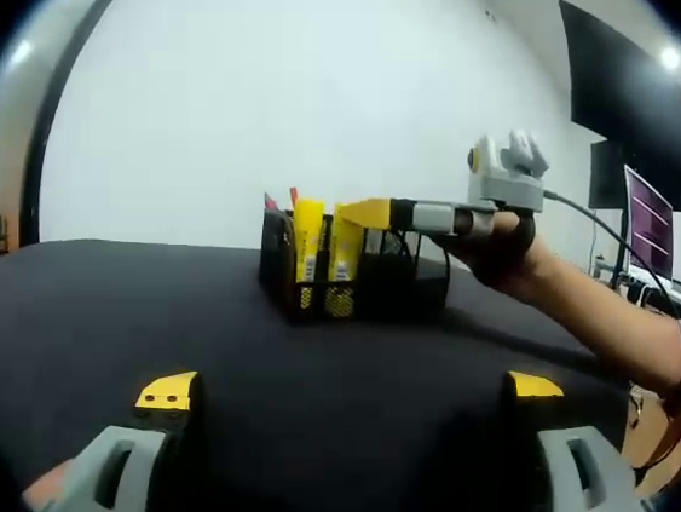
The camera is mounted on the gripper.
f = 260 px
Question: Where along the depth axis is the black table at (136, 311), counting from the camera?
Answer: approximately 177 mm

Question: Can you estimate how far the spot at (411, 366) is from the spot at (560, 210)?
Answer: approximately 1935 mm

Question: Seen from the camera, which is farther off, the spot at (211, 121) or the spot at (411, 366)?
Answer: the spot at (211, 121)

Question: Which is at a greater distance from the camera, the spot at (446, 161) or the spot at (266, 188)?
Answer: the spot at (446, 161)

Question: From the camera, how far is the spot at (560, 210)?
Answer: approximately 1305 mm

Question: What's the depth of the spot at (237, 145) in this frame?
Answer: approximately 537 mm

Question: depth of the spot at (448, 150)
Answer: approximately 815 mm

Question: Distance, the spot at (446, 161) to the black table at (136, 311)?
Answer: approximately 945 mm

